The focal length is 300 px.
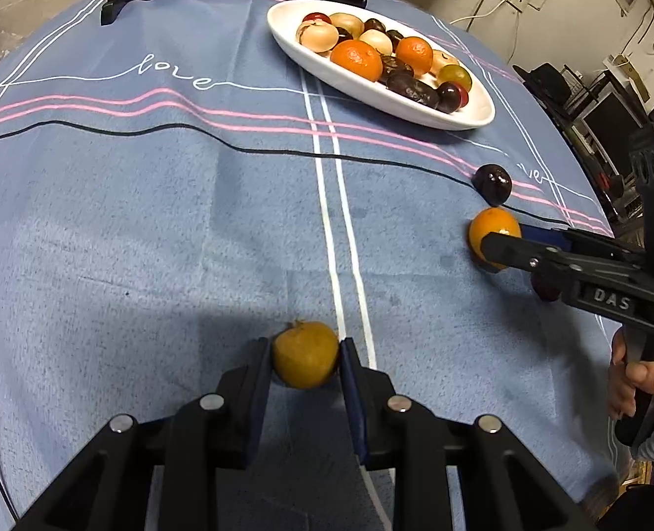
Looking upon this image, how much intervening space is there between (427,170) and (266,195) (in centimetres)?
12.8

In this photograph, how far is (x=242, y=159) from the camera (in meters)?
0.166

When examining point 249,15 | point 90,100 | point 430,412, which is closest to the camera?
point 430,412

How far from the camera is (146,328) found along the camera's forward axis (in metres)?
0.111

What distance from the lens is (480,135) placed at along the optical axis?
0.277 meters

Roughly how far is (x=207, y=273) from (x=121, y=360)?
56mm

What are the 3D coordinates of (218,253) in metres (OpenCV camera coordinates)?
(-0.050, -0.006, 0.135)

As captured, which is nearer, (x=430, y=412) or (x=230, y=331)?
(x=430, y=412)

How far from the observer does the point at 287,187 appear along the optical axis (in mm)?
170

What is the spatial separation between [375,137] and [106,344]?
218 mm

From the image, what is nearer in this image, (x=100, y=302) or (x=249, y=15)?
(x=100, y=302)

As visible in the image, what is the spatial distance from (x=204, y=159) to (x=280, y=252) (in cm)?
6.8

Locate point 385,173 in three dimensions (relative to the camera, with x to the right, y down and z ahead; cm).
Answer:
(4.1, -6.3, 20.0)

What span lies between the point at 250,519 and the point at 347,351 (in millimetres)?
84

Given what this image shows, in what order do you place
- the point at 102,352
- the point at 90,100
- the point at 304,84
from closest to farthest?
the point at 102,352, the point at 90,100, the point at 304,84

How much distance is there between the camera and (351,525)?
0.097m

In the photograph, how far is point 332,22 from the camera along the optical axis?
0.838 feet

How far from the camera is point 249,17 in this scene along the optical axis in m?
0.248

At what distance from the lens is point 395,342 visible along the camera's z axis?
0.486 ft

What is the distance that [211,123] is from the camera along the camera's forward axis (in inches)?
6.75

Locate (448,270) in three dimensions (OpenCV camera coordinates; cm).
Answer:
(7.8, 0.3, 18.3)

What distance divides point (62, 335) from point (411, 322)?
0.572 ft

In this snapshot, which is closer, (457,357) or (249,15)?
(457,357)
